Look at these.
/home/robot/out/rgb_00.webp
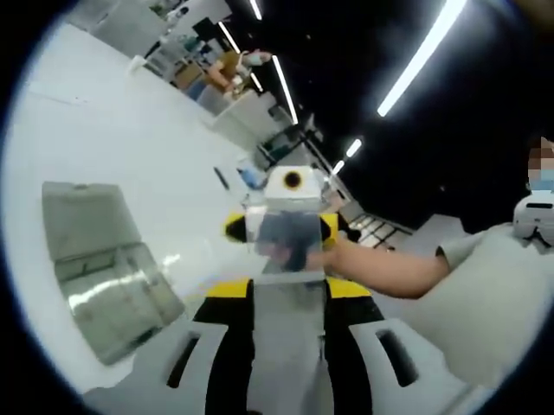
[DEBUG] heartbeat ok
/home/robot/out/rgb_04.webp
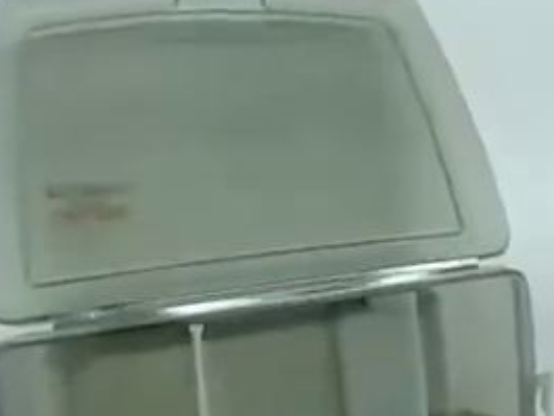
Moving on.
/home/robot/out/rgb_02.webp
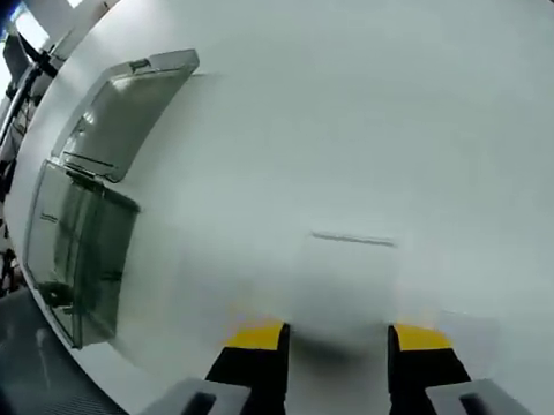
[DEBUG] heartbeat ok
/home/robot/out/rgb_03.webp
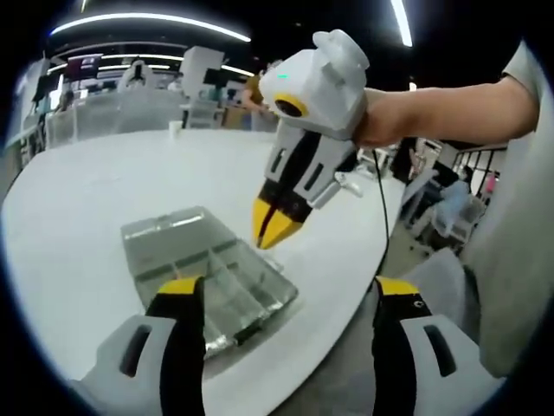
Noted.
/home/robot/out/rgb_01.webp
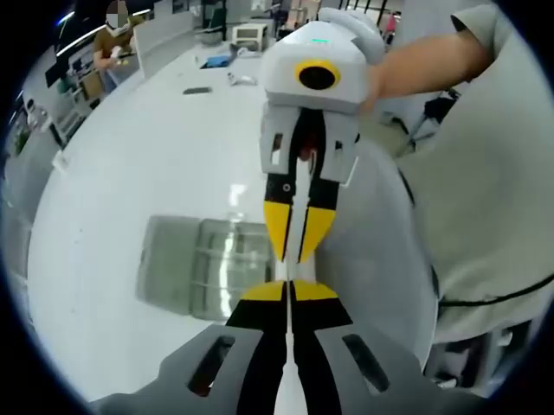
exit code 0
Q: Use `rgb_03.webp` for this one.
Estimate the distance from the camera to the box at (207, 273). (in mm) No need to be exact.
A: Approx. 230 millimeters
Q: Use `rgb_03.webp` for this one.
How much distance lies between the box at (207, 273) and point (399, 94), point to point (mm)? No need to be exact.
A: Approx. 336 millimeters
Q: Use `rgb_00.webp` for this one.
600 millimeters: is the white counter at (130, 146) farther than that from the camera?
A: No
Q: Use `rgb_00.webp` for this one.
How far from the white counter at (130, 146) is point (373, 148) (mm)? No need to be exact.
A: Approx. 4765 millimeters
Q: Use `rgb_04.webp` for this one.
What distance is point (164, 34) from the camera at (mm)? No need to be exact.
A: Approx. 152 millimeters
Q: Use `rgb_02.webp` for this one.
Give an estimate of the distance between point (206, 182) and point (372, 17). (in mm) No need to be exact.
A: Approx. 214 millimeters
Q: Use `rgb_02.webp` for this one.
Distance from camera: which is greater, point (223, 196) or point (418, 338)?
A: Point (223, 196)
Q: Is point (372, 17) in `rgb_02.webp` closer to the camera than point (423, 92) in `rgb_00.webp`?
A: Yes
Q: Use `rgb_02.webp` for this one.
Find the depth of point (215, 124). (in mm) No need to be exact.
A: Approx. 167 millimeters
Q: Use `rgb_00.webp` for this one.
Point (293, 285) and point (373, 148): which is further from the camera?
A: Point (373, 148)
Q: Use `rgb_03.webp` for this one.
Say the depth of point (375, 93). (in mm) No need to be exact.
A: Approx. 151 millimeters
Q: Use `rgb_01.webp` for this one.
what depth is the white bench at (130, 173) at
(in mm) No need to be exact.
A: Approx. 349 millimeters
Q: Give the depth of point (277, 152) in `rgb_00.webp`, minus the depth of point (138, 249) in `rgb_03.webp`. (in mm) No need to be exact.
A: 2067 millimeters
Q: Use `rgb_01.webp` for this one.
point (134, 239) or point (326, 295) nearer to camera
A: Point (326, 295)
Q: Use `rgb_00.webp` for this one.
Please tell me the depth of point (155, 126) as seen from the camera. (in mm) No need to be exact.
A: Approx. 479 millimeters
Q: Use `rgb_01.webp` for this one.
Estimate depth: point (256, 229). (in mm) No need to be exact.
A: Approx. 304 millimeters
